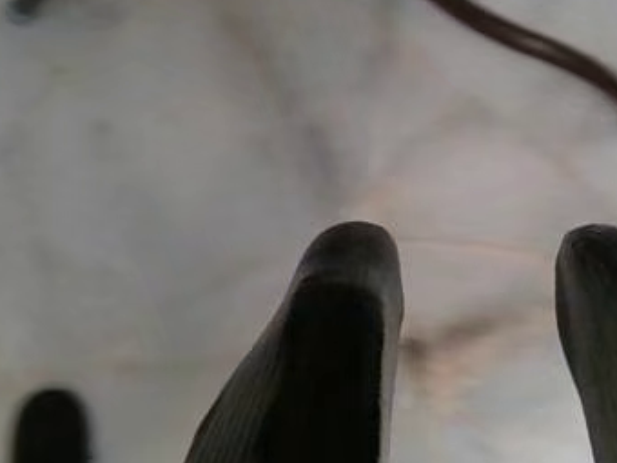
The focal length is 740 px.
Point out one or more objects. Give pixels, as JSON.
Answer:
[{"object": "tiled floor", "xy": [62, 133]}]

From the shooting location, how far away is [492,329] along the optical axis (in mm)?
641

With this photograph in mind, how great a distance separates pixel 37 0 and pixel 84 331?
0.358 metres

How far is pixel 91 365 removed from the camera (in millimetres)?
666

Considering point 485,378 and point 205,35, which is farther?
point 205,35

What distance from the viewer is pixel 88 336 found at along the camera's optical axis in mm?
673

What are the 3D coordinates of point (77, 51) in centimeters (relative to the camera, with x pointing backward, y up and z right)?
(-79.7, 19.3, -24.7)

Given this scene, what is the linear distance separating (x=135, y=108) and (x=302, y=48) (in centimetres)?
18.2

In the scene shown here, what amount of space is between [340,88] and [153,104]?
0.194 meters

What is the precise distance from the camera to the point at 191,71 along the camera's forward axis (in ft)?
2.492

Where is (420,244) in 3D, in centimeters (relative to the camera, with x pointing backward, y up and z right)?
(-65.9, -1.1, 10.3)

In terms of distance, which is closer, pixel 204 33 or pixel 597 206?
pixel 597 206

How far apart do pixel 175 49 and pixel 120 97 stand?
7.5 cm

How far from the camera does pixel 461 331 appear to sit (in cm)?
64.3

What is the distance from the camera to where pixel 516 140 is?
2.230 feet

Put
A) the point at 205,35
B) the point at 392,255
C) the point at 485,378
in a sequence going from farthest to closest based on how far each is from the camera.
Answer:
the point at 205,35
the point at 485,378
the point at 392,255

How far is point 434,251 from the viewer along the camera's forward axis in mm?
656

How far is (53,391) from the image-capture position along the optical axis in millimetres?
663
